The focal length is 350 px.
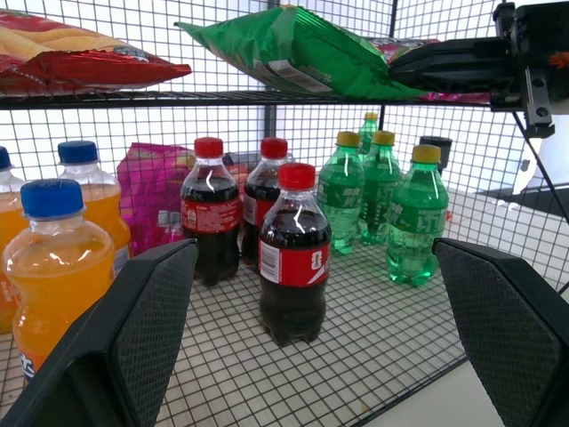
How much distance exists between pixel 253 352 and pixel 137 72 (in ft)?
0.754

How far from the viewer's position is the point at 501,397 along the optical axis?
0.073 meters

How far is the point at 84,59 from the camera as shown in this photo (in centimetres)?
14.4

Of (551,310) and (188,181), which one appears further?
(188,181)

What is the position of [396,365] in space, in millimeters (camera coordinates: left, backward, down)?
(-93, -287, 124)

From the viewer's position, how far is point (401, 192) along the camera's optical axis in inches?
14.91

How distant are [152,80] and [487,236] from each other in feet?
1.811

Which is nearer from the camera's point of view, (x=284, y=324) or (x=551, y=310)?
(x=551, y=310)

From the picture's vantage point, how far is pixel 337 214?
433mm

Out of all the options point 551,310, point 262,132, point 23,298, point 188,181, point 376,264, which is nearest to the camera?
point 551,310

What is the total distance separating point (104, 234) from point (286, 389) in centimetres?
16.9

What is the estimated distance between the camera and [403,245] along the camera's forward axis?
38.5 centimetres

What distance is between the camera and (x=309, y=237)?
271 mm

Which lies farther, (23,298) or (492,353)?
(23,298)

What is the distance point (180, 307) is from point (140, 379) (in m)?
0.023

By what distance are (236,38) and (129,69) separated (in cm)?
13.6

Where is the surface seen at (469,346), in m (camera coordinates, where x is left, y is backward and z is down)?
(-0.046, -0.085, 0.032)

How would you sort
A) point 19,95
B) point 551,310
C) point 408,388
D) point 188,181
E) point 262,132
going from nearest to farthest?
point 551,310, point 19,95, point 408,388, point 188,181, point 262,132

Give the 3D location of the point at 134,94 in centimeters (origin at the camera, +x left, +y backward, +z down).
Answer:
(7.7, -18.2, -6.3)

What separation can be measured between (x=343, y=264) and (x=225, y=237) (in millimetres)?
164

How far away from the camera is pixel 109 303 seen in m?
0.066

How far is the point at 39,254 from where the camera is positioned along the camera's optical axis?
0.622 feet

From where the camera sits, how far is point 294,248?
0.885 feet
